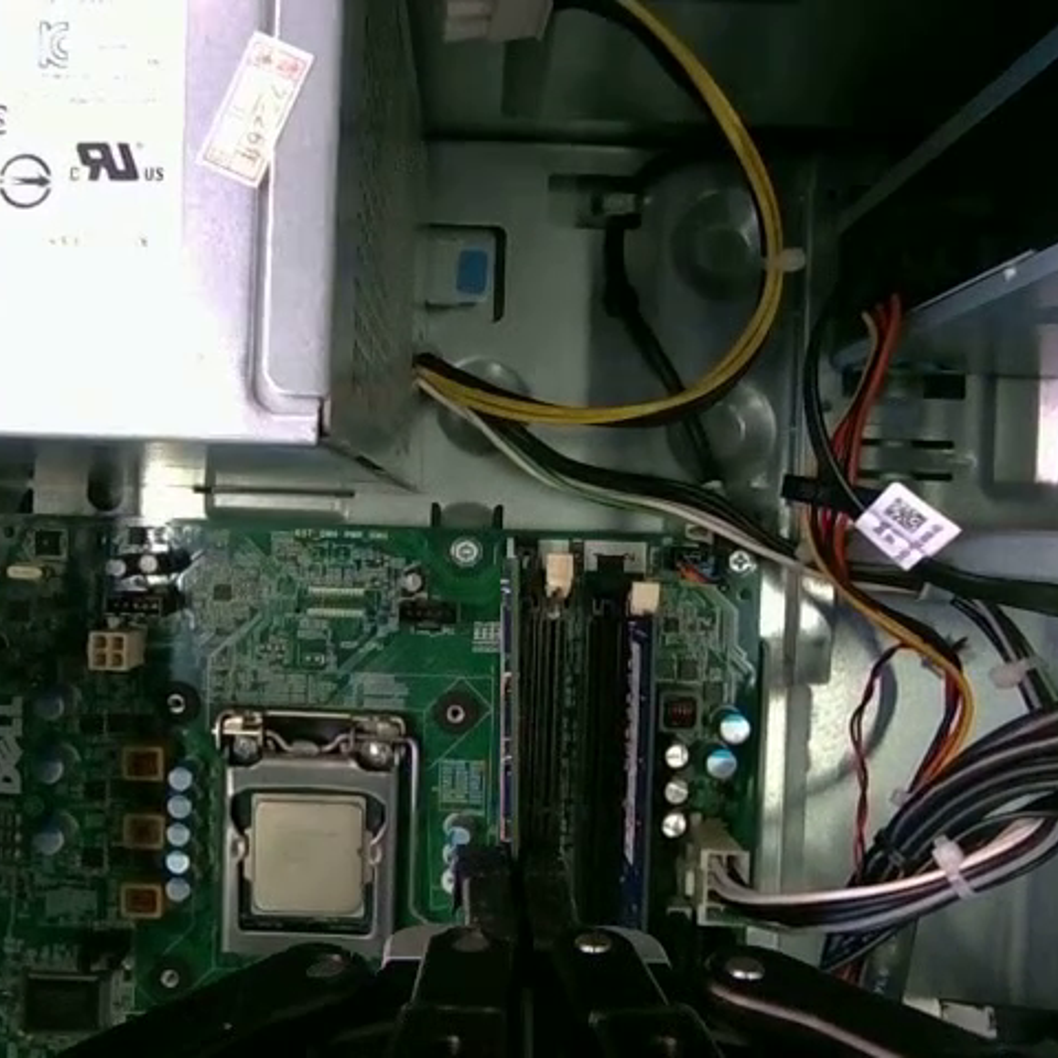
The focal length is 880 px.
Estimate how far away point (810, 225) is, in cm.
23.4
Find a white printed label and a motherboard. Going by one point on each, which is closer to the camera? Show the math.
White printed label: pixel (909, 530), depth ≈ 15.2 cm
Motherboard: pixel (168, 754), depth ≈ 23.0 cm
Compare the depths: 15.2 < 23.0
Closer to the camera: white printed label
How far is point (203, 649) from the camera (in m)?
0.234
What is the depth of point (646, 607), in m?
0.214
